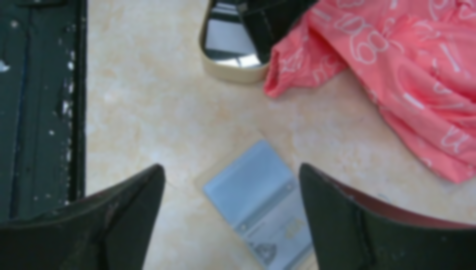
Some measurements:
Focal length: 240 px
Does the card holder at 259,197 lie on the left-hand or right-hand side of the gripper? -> right
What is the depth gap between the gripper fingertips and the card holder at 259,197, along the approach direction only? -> 5.0 cm
